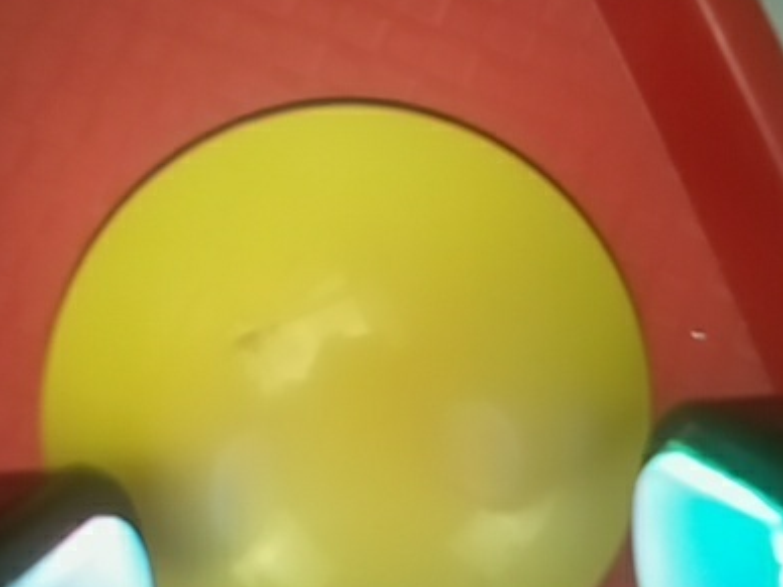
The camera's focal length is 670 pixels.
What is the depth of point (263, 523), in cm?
7.2
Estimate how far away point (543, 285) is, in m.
0.08
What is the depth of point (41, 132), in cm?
10.9
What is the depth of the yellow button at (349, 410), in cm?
7.6
